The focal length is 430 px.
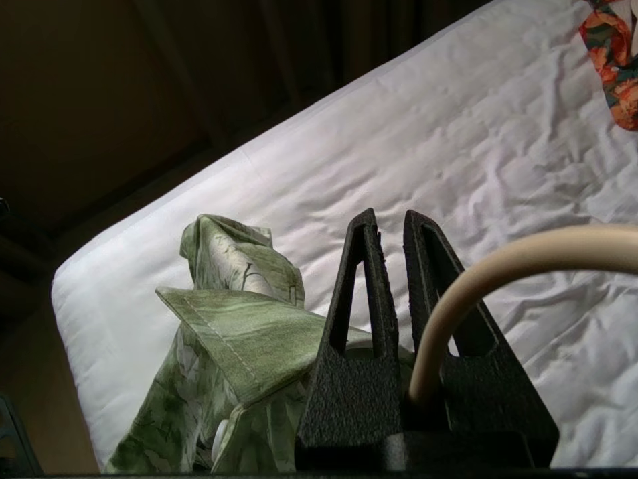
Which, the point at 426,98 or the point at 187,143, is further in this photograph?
the point at 187,143

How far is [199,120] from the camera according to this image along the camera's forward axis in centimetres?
175.4

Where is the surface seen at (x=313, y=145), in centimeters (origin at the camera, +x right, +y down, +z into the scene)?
(-0.8, -16.1, 74.2)

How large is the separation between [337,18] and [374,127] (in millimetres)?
1099

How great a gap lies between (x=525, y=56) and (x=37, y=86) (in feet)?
4.317

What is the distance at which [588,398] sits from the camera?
477mm

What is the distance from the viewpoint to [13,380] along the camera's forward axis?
1280 mm

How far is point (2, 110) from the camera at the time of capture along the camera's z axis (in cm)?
127.9

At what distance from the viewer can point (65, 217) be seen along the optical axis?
1.569 meters

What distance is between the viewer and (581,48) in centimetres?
75.4

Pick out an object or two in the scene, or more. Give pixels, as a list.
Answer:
- collar (245, 333)

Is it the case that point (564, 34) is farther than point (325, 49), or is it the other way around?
point (325, 49)

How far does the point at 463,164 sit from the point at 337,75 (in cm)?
129.3

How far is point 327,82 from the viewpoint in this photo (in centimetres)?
183.3

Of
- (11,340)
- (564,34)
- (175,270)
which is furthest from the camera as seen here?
(11,340)

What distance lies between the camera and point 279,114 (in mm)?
1947

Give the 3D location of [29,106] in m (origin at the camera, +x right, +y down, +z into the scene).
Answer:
(-0.840, -0.388, 1.318)

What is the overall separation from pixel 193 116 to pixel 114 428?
1.381 metres
